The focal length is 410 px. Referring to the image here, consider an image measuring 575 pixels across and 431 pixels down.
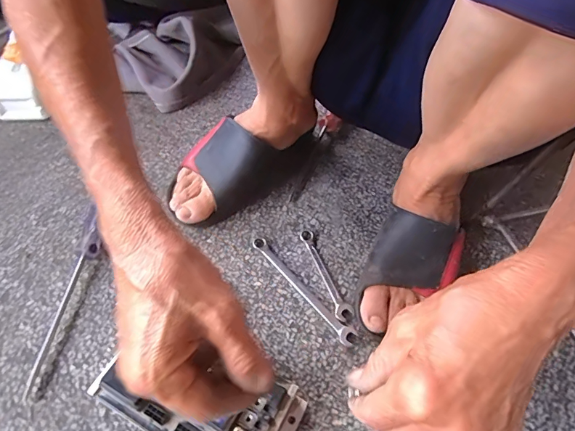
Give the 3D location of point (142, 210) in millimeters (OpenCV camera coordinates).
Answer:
(-78, -3, 222)

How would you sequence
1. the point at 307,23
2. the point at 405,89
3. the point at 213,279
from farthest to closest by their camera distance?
the point at 405,89
the point at 307,23
the point at 213,279

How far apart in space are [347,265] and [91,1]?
1.125 ft

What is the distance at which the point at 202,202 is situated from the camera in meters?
0.464

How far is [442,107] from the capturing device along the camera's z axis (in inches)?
12.21

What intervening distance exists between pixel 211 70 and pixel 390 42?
352mm

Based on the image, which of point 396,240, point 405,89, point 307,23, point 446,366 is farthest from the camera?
point 396,240

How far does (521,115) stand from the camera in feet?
0.861

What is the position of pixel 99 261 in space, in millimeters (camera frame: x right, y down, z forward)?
(-206, 50, 451)

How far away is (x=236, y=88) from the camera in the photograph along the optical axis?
648 mm

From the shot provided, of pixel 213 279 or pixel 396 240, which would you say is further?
pixel 396 240

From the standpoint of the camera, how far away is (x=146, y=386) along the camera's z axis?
207 mm

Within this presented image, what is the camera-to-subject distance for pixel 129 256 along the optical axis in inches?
8.61

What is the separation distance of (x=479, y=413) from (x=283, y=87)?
0.333 metres

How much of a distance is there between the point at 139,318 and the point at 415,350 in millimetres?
146

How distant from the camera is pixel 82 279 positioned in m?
0.437

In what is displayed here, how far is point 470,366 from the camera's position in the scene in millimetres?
201

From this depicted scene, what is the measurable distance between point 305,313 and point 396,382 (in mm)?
224

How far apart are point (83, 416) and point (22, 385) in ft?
0.217

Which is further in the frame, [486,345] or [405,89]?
[405,89]

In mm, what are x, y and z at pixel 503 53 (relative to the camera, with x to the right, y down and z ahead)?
(122, -92, 233)

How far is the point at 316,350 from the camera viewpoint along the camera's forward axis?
40.9cm
